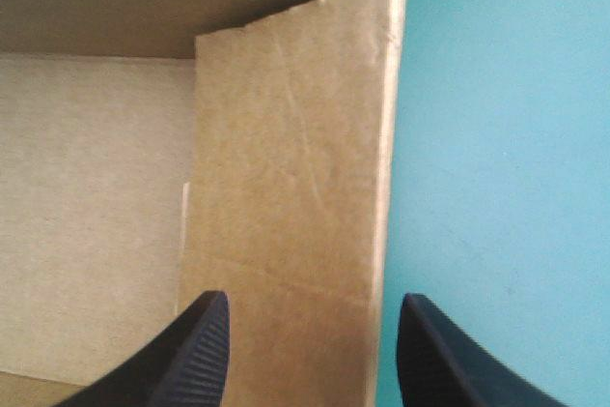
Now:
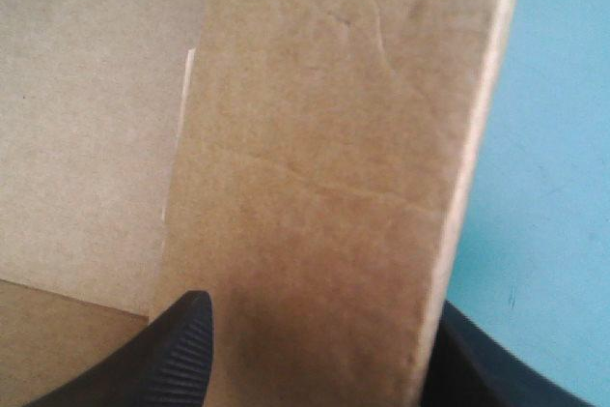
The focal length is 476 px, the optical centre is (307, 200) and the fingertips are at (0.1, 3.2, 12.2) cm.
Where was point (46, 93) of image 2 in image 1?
[66, 214]
